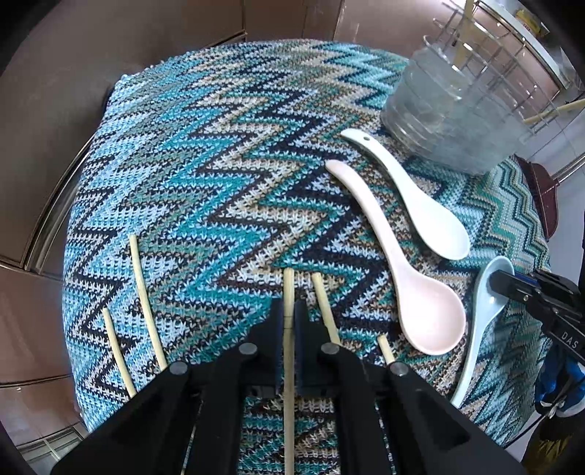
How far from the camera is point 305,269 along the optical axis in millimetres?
132

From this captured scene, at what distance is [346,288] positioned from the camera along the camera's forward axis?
0.13 m

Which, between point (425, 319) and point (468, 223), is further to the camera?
point (468, 223)

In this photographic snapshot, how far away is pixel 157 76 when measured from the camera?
0.17 m

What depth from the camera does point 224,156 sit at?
5.81 inches

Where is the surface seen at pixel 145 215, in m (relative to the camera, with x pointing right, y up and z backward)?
(-0.100, 0.021, -0.131)

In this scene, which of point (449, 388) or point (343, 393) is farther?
point (449, 388)

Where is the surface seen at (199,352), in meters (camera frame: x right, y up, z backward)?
(-0.053, -0.062, -0.113)

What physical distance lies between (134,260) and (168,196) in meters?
0.05

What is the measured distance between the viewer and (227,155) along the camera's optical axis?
0.15 m

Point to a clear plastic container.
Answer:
(456, 121)

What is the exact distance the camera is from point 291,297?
0.13m

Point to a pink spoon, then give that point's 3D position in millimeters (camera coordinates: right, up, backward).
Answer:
(413, 292), at (76, -29, -122)

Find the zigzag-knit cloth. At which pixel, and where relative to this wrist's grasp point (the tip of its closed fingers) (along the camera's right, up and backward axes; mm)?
[205,154], offset (-62, 103, -17)

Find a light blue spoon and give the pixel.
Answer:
(475, 339)

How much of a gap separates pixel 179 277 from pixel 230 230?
0.140 ft

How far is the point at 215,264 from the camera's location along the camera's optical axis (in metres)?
0.13

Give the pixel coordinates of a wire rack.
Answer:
(486,54)

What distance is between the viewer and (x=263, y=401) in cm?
10.8

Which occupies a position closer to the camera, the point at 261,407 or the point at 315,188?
the point at 261,407

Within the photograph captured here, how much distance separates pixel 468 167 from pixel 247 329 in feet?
0.76

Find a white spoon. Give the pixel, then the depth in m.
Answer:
(420,204), 0.142 m

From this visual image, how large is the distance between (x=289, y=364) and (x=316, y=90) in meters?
0.23
